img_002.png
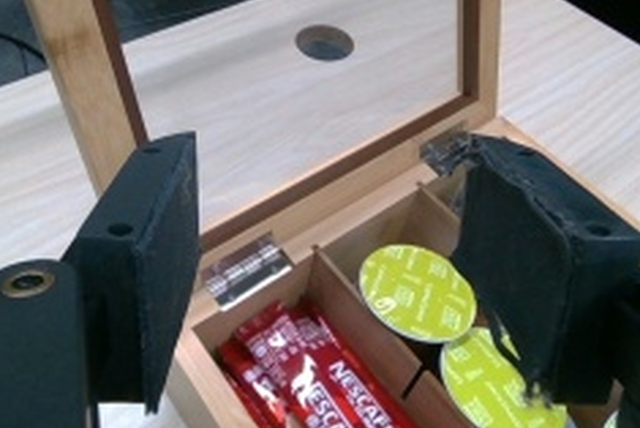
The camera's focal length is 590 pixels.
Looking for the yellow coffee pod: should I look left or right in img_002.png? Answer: right
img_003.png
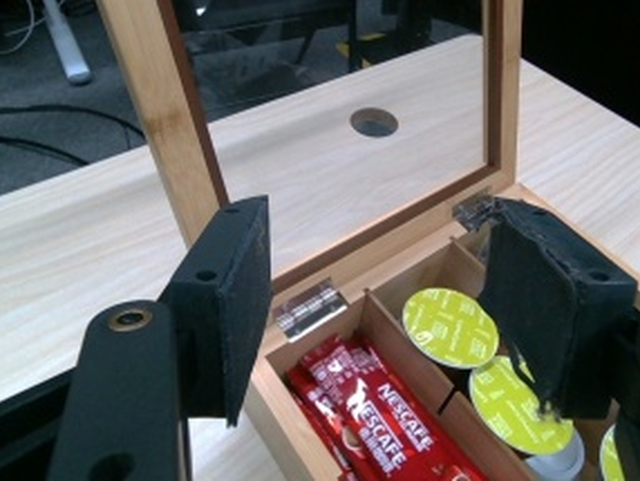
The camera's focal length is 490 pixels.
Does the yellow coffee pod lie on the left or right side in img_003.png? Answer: right
